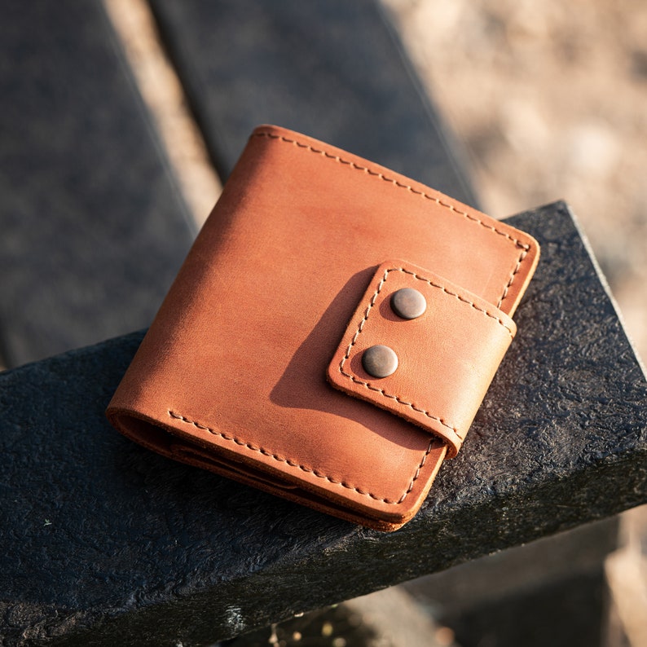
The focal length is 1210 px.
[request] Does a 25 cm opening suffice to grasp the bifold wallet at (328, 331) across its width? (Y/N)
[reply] Y
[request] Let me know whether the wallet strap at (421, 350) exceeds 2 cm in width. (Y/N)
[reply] Y
